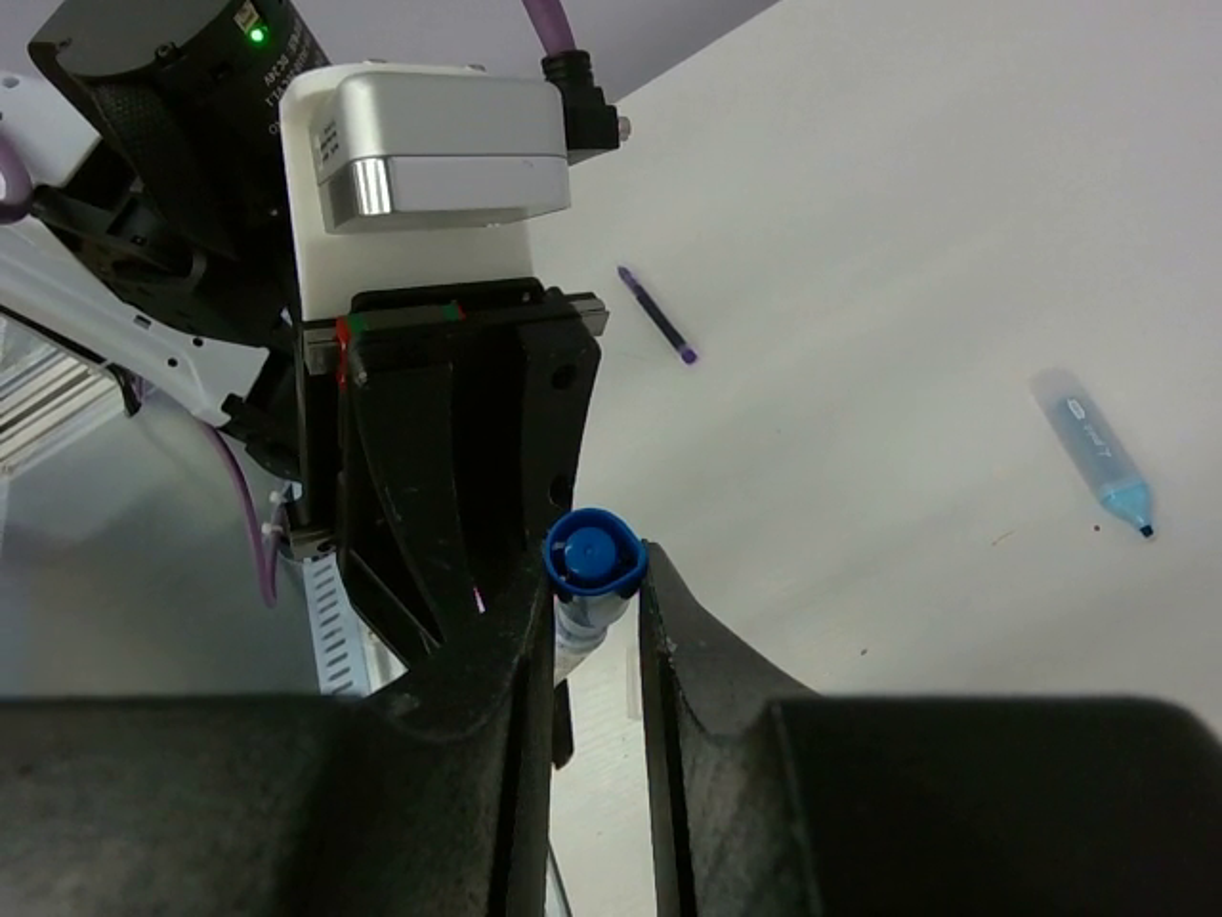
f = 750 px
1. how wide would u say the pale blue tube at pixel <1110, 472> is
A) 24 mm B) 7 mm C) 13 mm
A)
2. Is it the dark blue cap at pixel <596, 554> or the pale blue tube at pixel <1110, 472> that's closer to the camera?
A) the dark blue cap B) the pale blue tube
A)
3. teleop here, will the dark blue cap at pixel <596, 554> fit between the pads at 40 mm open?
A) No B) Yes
B)
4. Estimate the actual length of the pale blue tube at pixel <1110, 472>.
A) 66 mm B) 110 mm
B)
